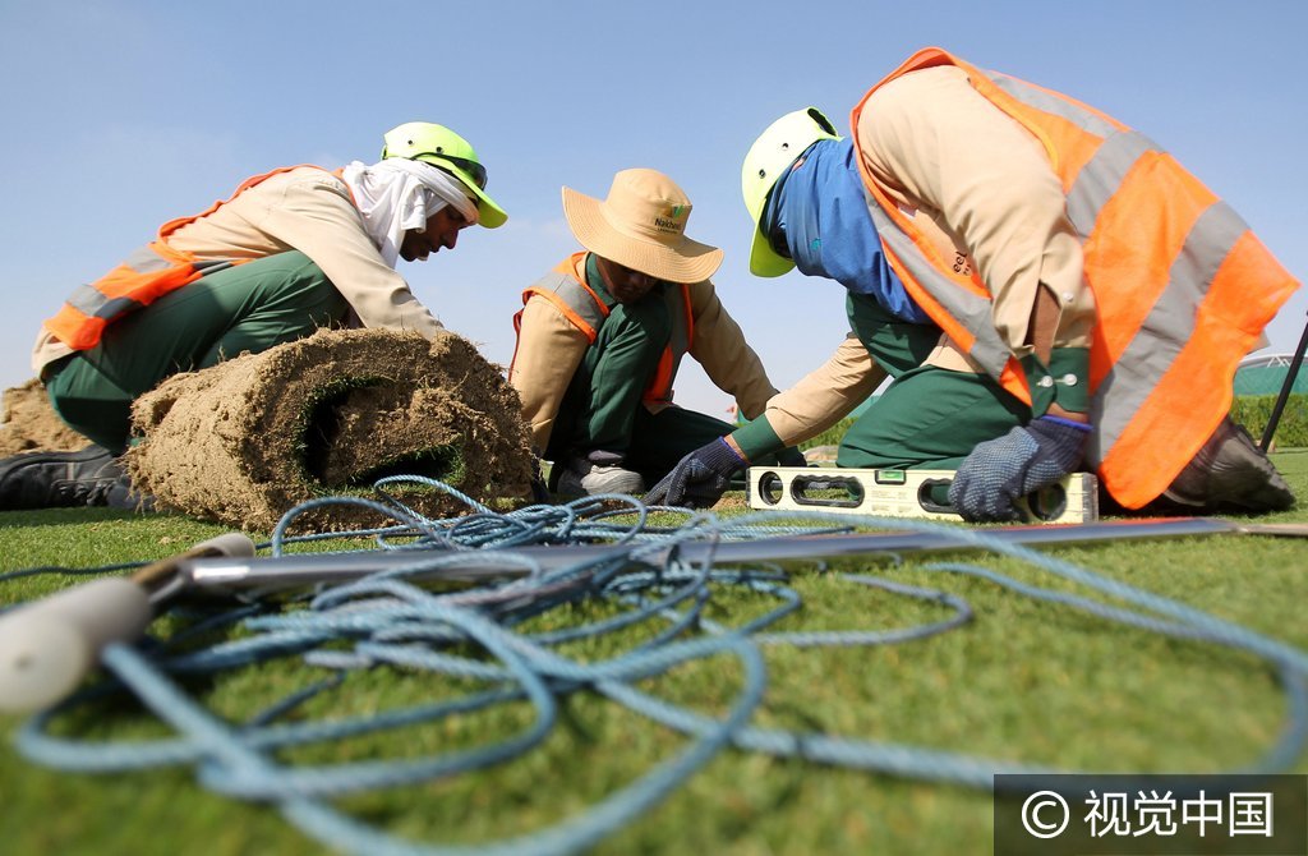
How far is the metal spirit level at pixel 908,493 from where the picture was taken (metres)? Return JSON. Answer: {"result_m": 1.48}
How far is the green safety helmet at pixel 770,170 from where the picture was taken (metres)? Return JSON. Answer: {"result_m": 1.70}
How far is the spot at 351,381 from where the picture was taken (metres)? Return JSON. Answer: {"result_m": 1.43}
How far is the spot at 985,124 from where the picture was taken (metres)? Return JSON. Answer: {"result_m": 1.34}
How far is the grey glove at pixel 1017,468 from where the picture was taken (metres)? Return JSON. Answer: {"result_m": 1.28}
